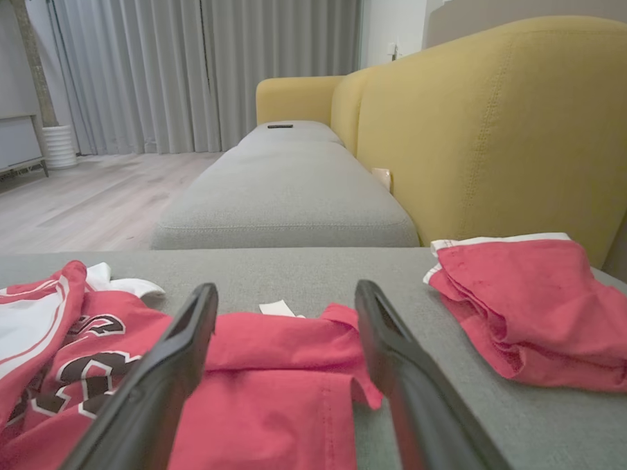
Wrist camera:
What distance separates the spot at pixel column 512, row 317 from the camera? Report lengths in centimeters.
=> About 24.5 centimeters.
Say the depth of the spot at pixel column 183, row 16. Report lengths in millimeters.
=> Roughly 3287 millimeters.
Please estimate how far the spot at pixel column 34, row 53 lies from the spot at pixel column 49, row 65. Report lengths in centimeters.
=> Looks like 40.0 centimeters.
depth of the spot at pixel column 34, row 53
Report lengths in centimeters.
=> Looks like 277.8 centimeters.
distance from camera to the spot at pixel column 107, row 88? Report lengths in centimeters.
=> Roughly 345.5 centimeters.
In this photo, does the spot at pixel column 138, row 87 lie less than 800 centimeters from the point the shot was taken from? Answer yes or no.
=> Yes
